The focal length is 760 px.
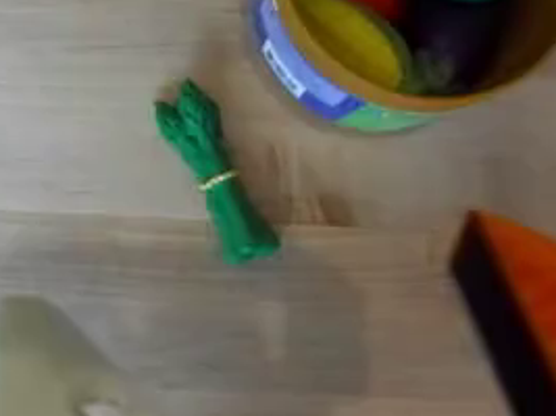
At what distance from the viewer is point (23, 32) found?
434 mm

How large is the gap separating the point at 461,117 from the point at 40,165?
0.249 m

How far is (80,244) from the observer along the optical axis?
0.409 metres

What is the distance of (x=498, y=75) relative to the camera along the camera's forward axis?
41.7 cm

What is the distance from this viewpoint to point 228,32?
1.510ft

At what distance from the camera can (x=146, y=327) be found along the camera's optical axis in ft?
1.331

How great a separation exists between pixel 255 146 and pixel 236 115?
0.022 m

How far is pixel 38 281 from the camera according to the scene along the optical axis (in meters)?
0.399

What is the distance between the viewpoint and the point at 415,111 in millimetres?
399

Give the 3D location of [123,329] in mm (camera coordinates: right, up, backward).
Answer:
(-83, -66, -403)

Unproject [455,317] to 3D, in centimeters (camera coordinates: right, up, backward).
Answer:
(9.6, -6.1, -44.7)

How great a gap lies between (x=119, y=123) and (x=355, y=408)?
206 mm

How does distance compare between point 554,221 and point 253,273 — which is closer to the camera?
point 253,273

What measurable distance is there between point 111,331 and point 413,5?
233mm

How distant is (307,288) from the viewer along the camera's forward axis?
1.410ft

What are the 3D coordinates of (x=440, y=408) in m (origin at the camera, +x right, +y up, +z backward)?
(0.086, -0.110, -0.431)

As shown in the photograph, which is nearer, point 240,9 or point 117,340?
point 117,340

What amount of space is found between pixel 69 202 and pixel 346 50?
16.9cm

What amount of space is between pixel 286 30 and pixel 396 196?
122 mm

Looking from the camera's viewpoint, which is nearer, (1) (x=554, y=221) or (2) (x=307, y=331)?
(2) (x=307, y=331)

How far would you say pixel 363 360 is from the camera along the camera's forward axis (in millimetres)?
427
